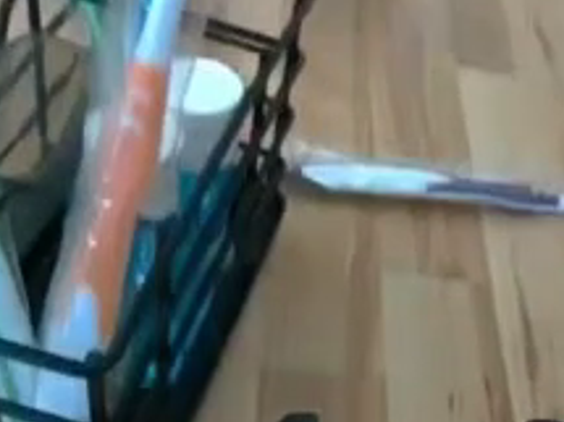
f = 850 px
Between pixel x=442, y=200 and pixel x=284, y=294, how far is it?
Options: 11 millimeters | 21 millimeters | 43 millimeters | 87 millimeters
87 millimeters
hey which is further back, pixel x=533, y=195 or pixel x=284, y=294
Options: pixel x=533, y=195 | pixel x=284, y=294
pixel x=533, y=195
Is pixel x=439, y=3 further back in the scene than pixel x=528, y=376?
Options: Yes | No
Yes
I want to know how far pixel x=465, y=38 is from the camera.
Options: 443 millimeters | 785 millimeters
443 millimeters
